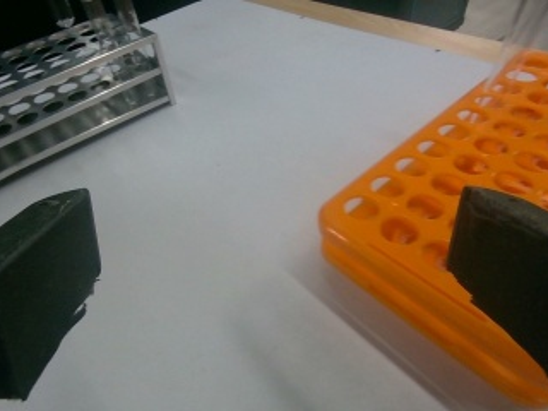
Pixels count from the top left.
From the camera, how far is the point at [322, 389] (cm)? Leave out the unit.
18.1
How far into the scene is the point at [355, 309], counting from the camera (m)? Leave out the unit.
0.210
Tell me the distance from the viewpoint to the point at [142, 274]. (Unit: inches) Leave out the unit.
9.2
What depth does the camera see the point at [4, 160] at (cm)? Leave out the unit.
30.3
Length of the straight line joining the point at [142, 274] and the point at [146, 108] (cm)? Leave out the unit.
19.8
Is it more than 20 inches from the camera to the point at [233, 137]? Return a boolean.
False
